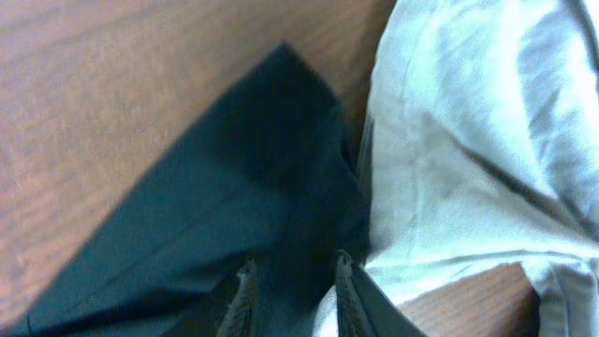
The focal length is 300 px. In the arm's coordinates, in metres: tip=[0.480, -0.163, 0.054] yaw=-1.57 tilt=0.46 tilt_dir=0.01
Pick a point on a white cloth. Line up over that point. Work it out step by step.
White cloth: at (483, 92)
Spot straight below the gripper: (297, 240)
Gap right in the picture: about 0.085 m
Gap up in the picture: about 0.072 m
Picture right, in the arm's axes = (cos(yaw), sin(yaw)) = (cos(-1.57), sin(-1.57)) = (0.001, -1.000)
Picture up, in the arm's axes = (-sin(yaw), cos(yaw)) = (1.000, 0.001)
Move = gap right * picture right + gap up * picture up = 0.085 * (0.001, -1.000) + 0.072 * (1.000, 0.001) = (0.072, -0.085) m
Target = tip + move = (0.480, -0.163) + (0.072, -0.085) = (0.552, -0.248) m
Distance to move = sqrt(0.072^2 + (-0.085)^2) = 0.111 m
Lined up already (within 0.02 m)? 0.111 >= 0.02, so no
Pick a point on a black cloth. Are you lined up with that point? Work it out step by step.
Black cloth: at (248, 193)
Spot straight below the gripper: (297, 240)
Gap right in the picture: about -0.025 m
Gap up in the picture: about 0.023 m
Picture right, in the arm's axes = (cos(yaw), sin(yaw)) = (cos(-1.57), sin(-1.57)) = (0.001, -1.000)
Picture up, in the arm's axes = (-sin(yaw), cos(yaw)) = (1.000, 0.001)
Move = gap right * picture right + gap up * picture up = -0.025 * (0.001, -1.000) + 0.023 * (1.000, 0.001) = (0.023, 0.025) m
Target = tip + move = (0.480, -0.163) + (0.023, 0.025) = (0.503, -0.138) m
Distance to move = sqrt(0.023^2 + 0.025^2) = 0.034 m
Lined up (within 0.02 m)? 0.034 >= 0.02, so no
